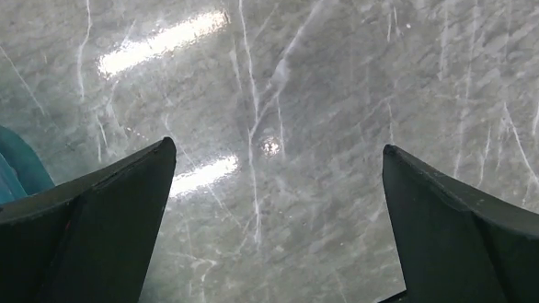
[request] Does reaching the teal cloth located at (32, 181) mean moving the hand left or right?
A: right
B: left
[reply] B: left
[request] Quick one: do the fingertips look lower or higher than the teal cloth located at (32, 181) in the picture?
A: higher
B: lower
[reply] A: higher
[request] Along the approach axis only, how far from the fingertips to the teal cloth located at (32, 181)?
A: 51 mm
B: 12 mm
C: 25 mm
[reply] A: 51 mm
